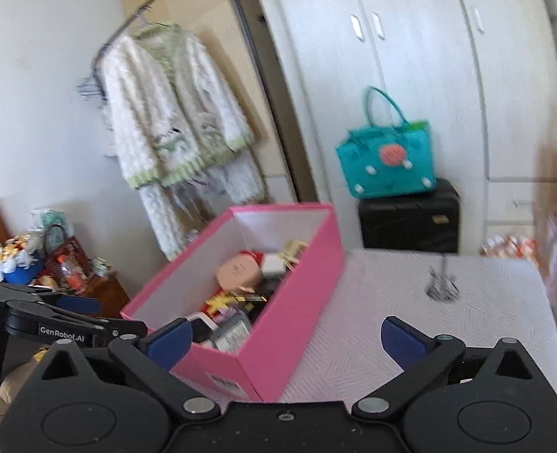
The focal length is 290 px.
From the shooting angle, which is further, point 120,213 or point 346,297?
point 120,213

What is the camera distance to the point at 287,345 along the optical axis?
316 millimetres

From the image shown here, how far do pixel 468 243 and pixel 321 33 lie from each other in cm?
101.0

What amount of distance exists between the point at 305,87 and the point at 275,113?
260mm

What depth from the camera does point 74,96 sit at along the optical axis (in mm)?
1163

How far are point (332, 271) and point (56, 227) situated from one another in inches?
51.20

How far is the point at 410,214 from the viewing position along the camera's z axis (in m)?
0.881

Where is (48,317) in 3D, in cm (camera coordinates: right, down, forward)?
(-16.2, 5.9, 15.3)

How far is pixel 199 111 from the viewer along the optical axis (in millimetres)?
1115

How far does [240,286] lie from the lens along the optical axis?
460mm

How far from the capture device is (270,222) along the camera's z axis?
52.0 cm

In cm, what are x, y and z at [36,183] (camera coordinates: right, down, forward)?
(-118.5, -24.5, 107.5)

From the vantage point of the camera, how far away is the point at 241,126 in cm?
118.4

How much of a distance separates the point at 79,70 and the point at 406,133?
5.211ft

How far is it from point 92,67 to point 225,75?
75.3cm

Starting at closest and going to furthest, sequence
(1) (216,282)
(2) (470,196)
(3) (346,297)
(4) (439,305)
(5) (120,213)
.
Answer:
1. (4) (439,305)
2. (3) (346,297)
3. (1) (216,282)
4. (2) (470,196)
5. (5) (120,213)

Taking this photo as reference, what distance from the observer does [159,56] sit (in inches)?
37.37

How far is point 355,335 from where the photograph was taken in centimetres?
35.2

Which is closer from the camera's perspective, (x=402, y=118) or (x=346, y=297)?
(x=346, y=297)

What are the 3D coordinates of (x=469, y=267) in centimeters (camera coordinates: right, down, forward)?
(29.5, 5.8, 38.3)

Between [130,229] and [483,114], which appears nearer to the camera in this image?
[483,114]

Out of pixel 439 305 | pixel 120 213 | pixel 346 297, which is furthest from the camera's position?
pixel 120 213

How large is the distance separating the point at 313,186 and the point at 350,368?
1.186m
